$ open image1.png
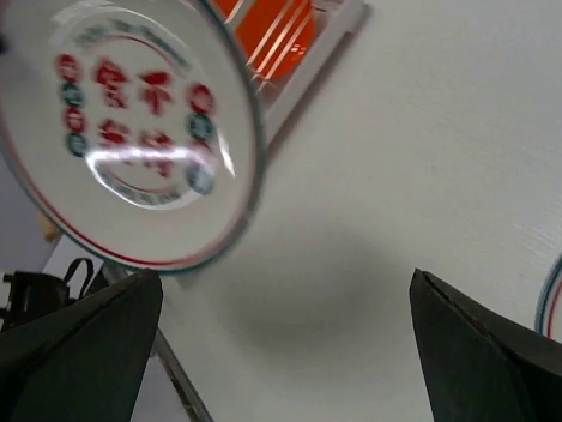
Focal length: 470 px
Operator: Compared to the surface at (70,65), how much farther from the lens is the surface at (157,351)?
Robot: From the viewpoint, the surface at (157,351) is farther than the surface at (70,65) by approximately 313 mm.
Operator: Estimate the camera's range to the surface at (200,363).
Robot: Measured from the camera, the surface at (200,363) is 544 mm away.
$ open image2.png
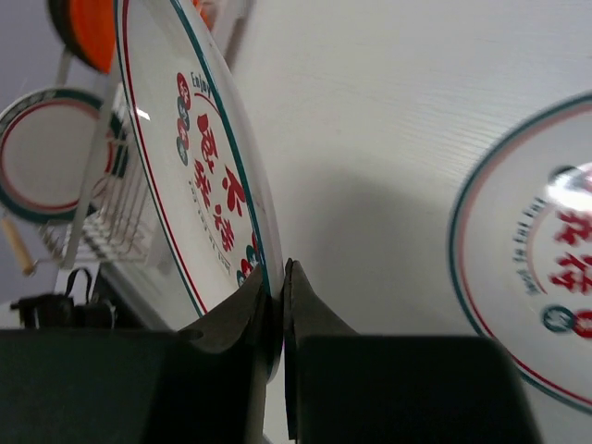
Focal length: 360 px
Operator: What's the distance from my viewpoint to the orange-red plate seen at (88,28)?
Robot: The distance from the camera to the orange-red plate seen at (88,28) is 424 mm.
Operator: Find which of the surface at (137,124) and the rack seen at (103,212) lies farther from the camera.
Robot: Between the surface at (137,124) and the rack seen at (103,212), the one lying at greater depth is the rack seen at (103,212).
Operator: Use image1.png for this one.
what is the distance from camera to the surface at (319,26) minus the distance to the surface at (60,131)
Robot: The depth gap between the surface at (60,131) and the farther surface at (319,26) is 253 mm.
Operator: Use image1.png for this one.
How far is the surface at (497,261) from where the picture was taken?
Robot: The camera is separated from the surface at (497,261) by 357 mm.
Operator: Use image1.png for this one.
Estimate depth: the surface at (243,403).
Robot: Relative to the camera, the surface at (243,403) sits at a depth of 478 mm.
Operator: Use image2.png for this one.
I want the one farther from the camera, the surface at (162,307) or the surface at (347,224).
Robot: Between the surface at (162,307) and the surface at (347,224), the greater distance from the camera belongs to the surface at (162,307).
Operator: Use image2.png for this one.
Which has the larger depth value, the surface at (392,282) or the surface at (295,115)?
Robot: From the camera's viewpoint, the farther of the surface at (392,282) and the surface at (295,115) is the surface at (295,115).
